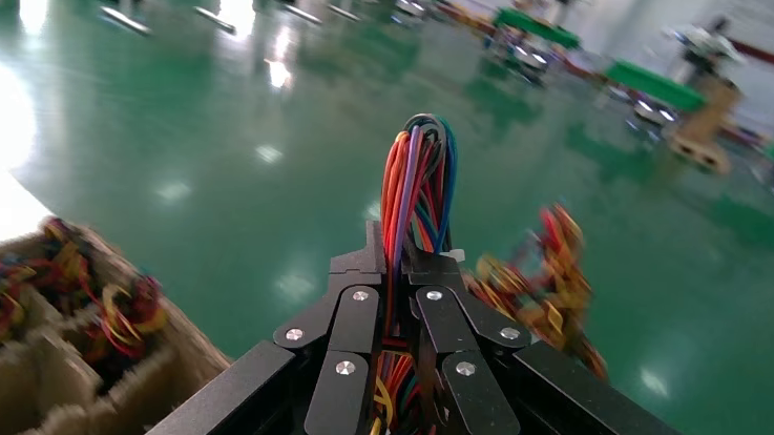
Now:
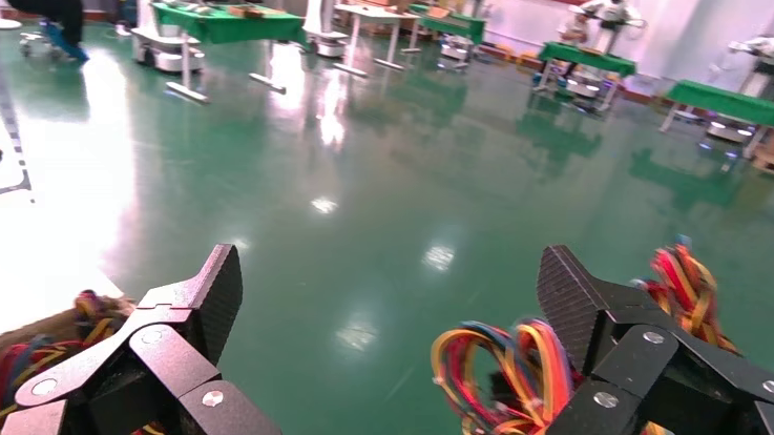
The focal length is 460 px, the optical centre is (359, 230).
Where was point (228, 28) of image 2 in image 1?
out of view
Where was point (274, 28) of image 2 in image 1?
out of view
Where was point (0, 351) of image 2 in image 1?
out of view
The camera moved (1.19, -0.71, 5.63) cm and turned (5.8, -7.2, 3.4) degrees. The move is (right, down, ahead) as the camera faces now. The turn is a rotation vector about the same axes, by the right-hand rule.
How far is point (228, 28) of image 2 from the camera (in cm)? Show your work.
Same point in image 1: out of view, so can't triangulate
Depth ≈ 373.9 cm
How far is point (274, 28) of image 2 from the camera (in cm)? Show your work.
Same point in image 1: out of view, so can't triangulate
Depth ≈ 409.9 cm
